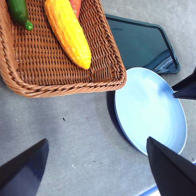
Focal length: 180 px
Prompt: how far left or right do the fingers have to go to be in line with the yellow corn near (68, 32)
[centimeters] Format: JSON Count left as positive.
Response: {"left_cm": 5.0}

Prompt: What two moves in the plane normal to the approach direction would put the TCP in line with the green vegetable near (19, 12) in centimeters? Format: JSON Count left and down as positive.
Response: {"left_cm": 12.3, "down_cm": -9.5}

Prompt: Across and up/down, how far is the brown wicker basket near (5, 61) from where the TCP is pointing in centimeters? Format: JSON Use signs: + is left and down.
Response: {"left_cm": 11.0, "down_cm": -3.4}

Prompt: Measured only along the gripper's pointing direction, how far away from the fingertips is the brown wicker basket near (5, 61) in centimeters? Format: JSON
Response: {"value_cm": 11.5}

